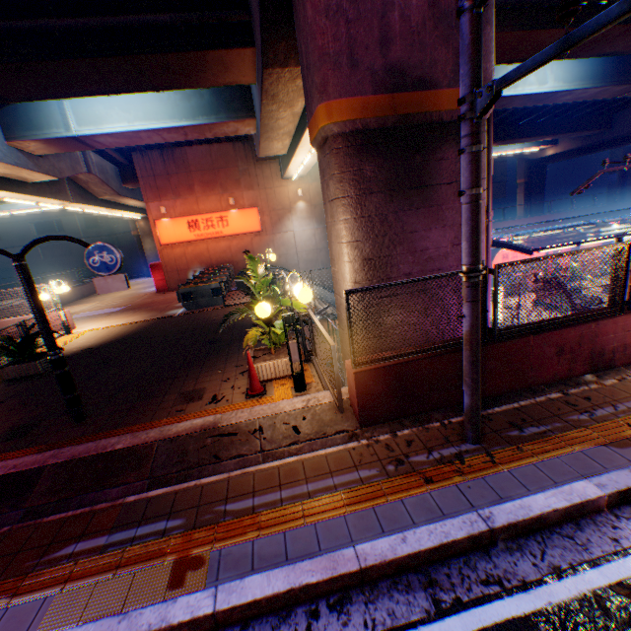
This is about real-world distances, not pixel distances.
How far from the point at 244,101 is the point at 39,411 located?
1316 centimetres

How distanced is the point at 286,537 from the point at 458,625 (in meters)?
1.71

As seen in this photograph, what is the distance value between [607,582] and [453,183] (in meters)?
5.78

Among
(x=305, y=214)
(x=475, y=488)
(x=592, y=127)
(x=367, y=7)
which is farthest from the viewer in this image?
(x=592, y=127)

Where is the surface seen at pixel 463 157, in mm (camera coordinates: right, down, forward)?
(1609, -1716, 3422)

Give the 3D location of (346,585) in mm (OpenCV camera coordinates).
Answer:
(299, 2594, 3035)

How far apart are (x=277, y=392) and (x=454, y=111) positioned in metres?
6.04

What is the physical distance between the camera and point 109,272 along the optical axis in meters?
5.54

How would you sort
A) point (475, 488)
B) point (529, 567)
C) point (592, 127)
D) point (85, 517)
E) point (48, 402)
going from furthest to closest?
1. point (592, 127)
2. point (48, 402)
3. point (85, 517)
4. point (475, 488)
5. point (529, 567)

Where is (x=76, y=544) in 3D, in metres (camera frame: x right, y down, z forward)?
(-2.79, 2.68, 3.69)

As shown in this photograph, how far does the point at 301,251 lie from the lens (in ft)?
74.8

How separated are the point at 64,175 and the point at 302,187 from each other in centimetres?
1317

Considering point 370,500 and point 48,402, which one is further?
point 48,402

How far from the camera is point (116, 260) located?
5.51m

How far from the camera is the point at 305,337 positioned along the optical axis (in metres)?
7.16

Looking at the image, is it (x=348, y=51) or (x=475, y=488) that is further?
(x=348, y=51)

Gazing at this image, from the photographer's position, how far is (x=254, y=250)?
72.8 ft

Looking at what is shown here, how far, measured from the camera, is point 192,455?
477 centimetres

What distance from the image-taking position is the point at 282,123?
468 inches

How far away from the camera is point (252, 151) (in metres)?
20.6

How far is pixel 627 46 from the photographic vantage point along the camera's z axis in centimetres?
1151

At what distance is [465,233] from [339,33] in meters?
3.99

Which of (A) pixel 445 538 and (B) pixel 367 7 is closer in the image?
(A) pixel 445 538
